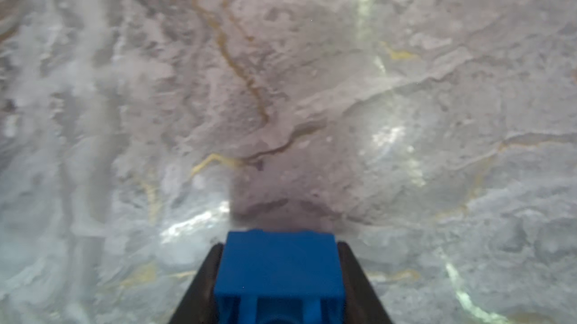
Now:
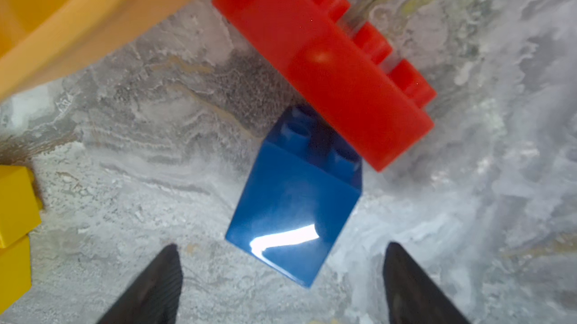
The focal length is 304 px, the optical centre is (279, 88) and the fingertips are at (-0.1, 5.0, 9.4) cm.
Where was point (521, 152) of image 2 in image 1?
[83, 197]
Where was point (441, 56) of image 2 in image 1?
out of view
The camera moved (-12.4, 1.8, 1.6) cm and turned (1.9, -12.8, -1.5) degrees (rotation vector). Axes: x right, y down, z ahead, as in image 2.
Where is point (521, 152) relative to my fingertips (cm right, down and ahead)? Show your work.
Match in image 1: (83, 197)
Lens distortion: small
With the camera's turn undone = (83, 197) rotated by (-1.9, 12.8, 1.5) degrees = (164, 192)
Parallax in x = 164 − 521 = -357 px
Pixels from centre = 164 − 279 = -115 px
Depth = (focal length × move right − pixels from centre × move ahead) / parallax = (304 × (-12.4) − (-115) × 1.6) / (-357) = (-3769.6 − (-184)) / (-357) = -3585.6 / (-357) = 10.0 cm
Right of the camera = (x − centre x) × depth / focal length = (521 − 279) × 10.0 / 304 = 8.0 cm
Down from the camera = (y − centre y) × depth / focal length = (152 − 88) × 10.0 / 304 = 2.1 cm
From the fingertips = (right, down, depth) − fingertips = (8.0, 2.1, 10.0) − (-0.1, 5.0, 9.4) = (8.1, -2.9, 0.6) cm
Is that point where the fingertips would close? no
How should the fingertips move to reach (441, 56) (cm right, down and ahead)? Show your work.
Match in image 1: out of view, so can't triangulate
Depth by eye ≈ 10.0 cm
Right of the camera = (x − centre x) × depth / focal length = (441 − 279) × 10.0 / 304 = 5.3 cm
Down from the camera = (y − centre y) × depth / focal length = (56 − 88) × 10.0 / 304 = -1.1 cm
From the fingertips = (right, down, depth) − fingertips = (5.3, -1.1, 10.0) − (-0.1, 5.0, 9.4) = (5.4, -6.1, 0.6) cm
Is that point where the fingertips would close? no
